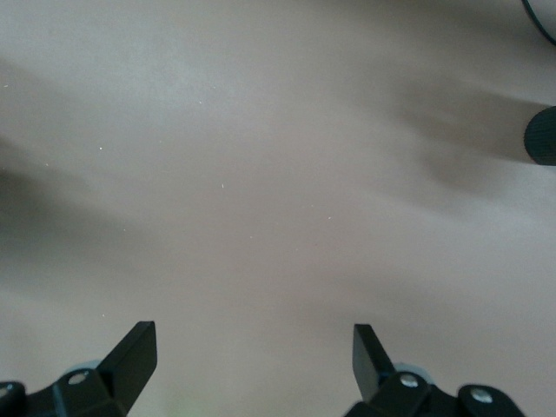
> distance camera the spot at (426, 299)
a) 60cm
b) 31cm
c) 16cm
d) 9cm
a
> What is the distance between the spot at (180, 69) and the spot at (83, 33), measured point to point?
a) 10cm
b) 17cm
b
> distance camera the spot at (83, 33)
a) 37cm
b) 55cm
b
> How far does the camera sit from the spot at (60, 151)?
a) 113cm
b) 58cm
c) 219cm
b
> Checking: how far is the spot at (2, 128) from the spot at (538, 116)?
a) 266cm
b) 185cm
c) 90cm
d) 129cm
c
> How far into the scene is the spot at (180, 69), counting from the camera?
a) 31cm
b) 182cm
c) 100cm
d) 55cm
d
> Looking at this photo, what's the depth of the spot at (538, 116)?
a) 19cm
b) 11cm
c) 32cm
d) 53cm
d
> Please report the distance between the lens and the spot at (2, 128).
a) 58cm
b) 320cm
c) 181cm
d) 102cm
a
